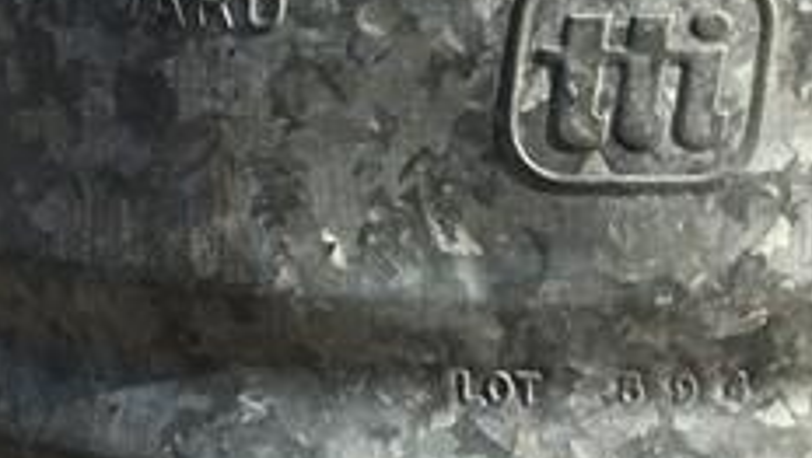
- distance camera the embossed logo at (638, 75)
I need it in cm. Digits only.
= 53.1
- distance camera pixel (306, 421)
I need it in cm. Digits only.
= 55.5
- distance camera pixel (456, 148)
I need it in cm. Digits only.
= 53.7
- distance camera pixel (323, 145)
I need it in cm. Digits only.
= 54.2
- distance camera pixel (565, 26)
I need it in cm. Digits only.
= 53.0
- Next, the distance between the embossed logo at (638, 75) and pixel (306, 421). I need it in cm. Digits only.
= 9.9
